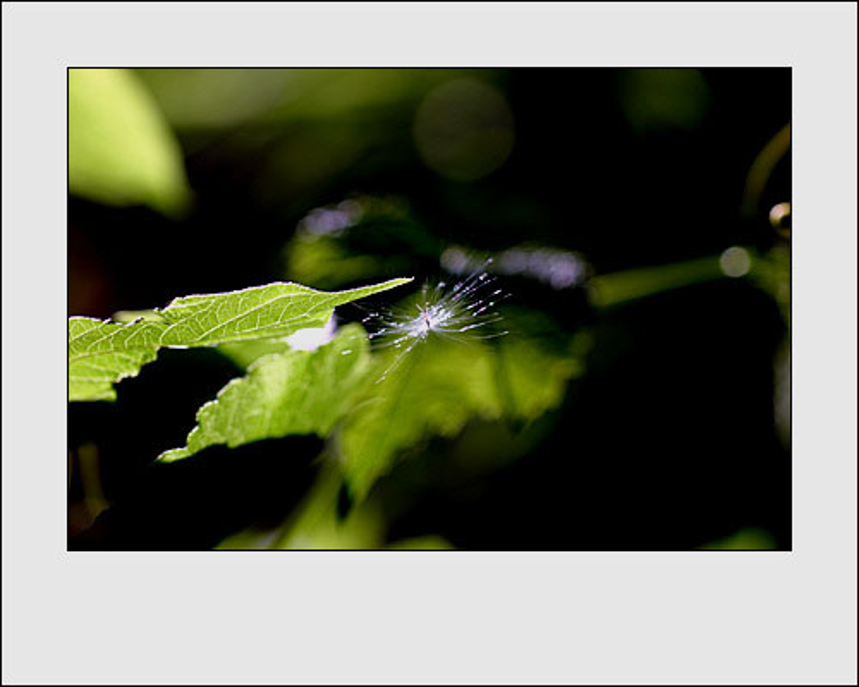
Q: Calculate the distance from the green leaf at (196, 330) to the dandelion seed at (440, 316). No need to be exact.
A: Just about 0.04 metres.
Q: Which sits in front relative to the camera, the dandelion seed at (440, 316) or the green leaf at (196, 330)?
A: The green leaf is closer to the camera.
